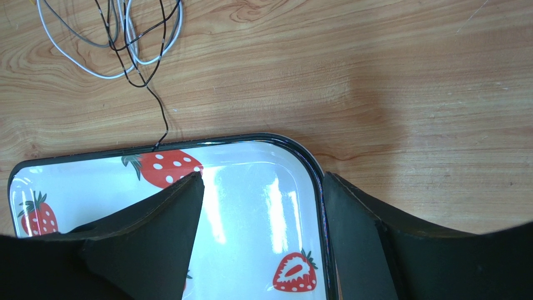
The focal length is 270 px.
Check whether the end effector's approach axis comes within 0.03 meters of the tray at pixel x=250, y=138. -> Yes.
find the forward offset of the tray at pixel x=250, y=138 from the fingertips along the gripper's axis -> 0.041 meters.
